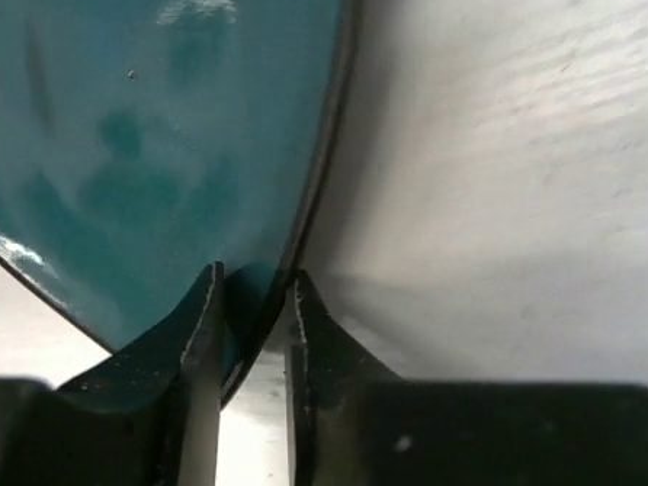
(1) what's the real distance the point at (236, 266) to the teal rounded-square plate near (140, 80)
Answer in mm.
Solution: 63 mm.
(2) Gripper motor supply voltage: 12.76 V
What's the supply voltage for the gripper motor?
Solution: The gripper motor supply voltage is 12.76 V.
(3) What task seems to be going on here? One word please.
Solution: Grasping
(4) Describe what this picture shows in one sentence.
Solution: A close-up of dark gripper fingers at the edge of a glossy teal, dark-rimmed object that looks like a plate, over a pale streaky surface.
